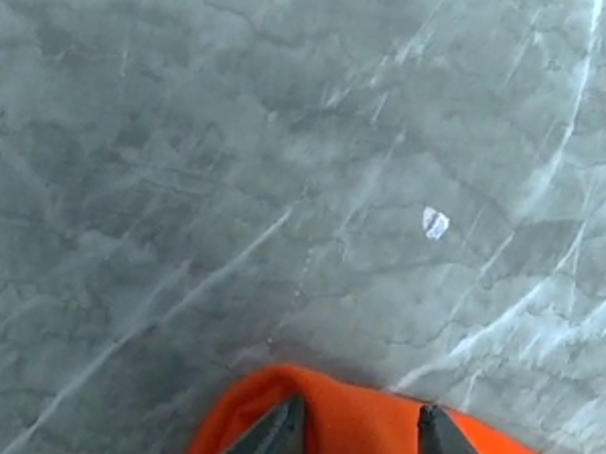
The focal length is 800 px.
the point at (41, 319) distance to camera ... 143 millimeters
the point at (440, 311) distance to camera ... 176 millimeters
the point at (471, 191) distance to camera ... 174 millimeters
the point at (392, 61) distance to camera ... 161 millimeters
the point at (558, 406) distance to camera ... 196 millimeters
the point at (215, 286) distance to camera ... 154 millimeters
